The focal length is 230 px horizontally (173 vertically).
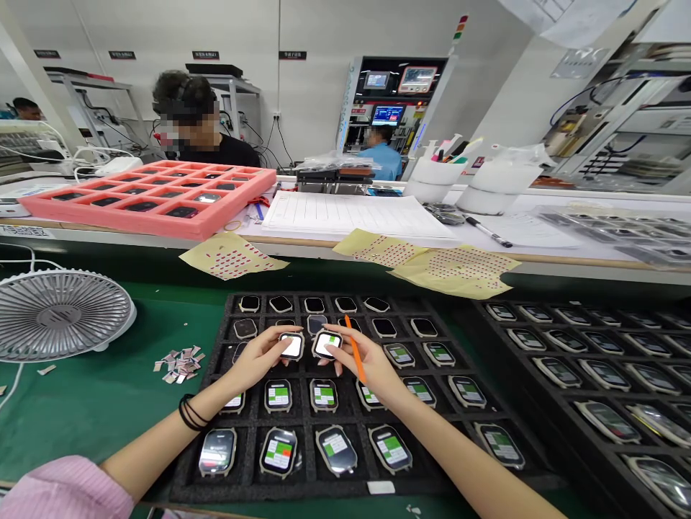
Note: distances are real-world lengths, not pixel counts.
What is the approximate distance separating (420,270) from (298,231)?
0.215 m

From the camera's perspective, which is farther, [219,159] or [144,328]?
[219,159]

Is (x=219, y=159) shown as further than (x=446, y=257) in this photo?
Yes

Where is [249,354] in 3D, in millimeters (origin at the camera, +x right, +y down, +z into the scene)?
(-127, 170, 285)

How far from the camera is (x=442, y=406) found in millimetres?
371

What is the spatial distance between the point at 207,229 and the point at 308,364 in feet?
1.049

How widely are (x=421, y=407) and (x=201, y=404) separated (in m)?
0.258

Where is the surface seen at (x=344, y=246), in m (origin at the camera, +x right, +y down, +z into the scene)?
(-0.004, -0.025, 0.347)

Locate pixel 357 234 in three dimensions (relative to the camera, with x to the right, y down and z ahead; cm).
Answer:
(1.4, -4.6, 32.8)

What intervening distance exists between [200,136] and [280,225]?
88.8cm

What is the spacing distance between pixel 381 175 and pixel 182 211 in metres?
1.953

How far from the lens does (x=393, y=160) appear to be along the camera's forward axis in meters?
2.165

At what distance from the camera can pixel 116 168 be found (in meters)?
0.438

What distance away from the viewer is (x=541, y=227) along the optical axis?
49.1 centimetres

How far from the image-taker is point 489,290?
45.5 cm

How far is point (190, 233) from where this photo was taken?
271mm

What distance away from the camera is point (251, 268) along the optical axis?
1.255 ft

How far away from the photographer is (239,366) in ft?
0.899

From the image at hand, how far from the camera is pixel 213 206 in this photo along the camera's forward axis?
1.000 feet

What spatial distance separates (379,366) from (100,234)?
49.0cm
